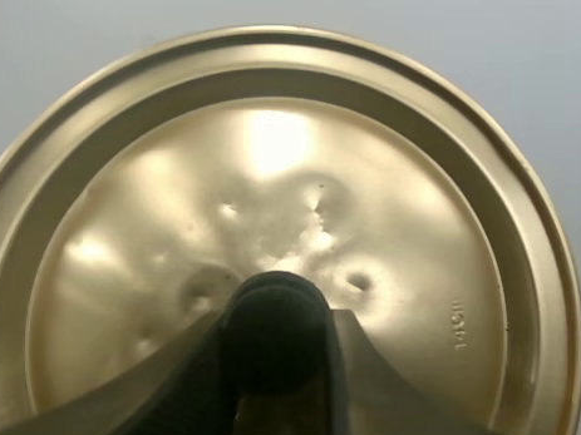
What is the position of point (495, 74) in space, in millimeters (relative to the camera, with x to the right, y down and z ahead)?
(173, -121, 396)

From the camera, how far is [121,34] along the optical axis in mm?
428

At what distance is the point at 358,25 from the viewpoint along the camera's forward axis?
1.350 feet

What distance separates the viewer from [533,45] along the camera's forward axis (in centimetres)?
39.6

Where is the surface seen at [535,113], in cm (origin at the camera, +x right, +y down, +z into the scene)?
(20.6, -8.8, 39.3)

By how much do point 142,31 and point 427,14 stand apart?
24.5 cm

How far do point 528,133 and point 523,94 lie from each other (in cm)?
3.4

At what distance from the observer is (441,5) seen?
406 millimetres

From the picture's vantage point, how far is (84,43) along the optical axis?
430 mm

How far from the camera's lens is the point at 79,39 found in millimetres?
431

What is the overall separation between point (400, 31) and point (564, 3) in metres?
0.144

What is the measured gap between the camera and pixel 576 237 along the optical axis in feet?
1.288

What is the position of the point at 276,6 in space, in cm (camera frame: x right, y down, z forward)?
(-1.2, -18.2, 42.0)

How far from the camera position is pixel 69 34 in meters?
0.432

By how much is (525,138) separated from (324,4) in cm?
20.6

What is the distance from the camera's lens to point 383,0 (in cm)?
41.1
